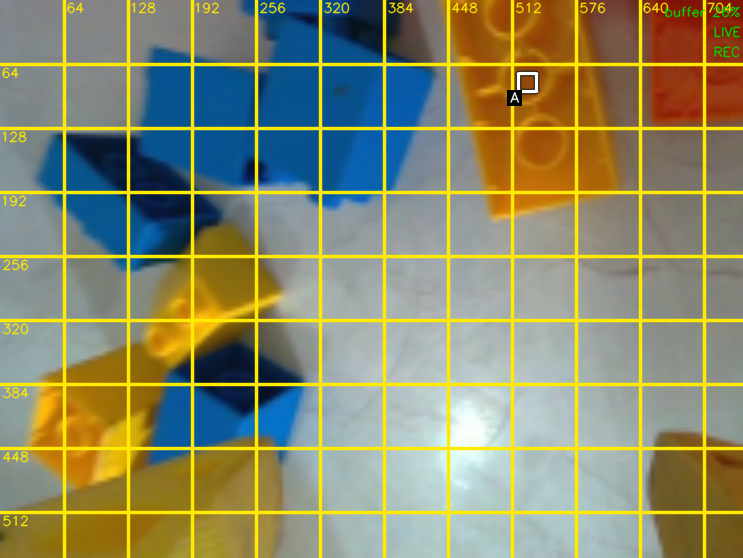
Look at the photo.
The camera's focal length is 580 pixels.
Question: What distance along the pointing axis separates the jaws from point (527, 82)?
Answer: approx. 0.076 meters

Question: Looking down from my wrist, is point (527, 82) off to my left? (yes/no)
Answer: no

